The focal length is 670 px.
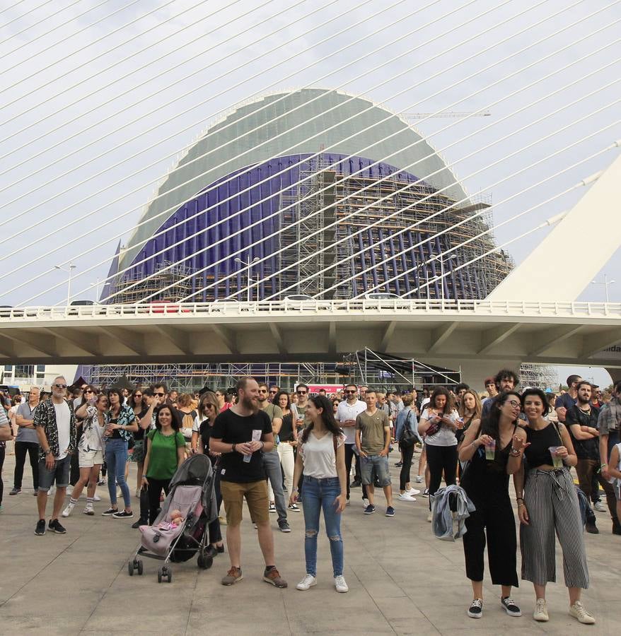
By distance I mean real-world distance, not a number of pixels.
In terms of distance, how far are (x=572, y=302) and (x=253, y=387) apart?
26.7 m

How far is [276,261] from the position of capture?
5816cm

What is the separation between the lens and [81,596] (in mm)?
4902

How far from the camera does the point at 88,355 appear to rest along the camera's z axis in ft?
114

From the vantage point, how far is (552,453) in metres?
4.67

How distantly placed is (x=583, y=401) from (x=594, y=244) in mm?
23619

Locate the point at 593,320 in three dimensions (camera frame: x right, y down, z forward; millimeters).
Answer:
(12131, 106, 28594)

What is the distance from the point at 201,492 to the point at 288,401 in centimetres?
341

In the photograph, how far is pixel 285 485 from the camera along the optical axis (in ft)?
32.2

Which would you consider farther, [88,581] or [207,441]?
[207,441]

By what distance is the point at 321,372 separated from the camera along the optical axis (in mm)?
45344

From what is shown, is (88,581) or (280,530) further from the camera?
(280,530)

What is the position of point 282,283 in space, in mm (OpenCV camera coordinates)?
(-2341, -2874, 55938)

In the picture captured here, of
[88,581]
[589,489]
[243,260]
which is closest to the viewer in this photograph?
[88,581]

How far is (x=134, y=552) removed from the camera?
250 inches

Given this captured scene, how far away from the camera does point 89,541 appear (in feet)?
22.2

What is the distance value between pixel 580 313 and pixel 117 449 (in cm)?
2484

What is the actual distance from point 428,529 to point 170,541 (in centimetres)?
333

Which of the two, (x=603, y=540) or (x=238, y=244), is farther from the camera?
(x=238, y=244)

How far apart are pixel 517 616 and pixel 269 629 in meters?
1.70

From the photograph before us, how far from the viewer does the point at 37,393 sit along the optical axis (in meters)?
11.8

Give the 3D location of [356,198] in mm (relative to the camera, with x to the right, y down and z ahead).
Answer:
(3801, -9836, 54781)

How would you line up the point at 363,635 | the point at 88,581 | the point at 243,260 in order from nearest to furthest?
the point at 363,635 < the point at 88,581 < the point at 243,260
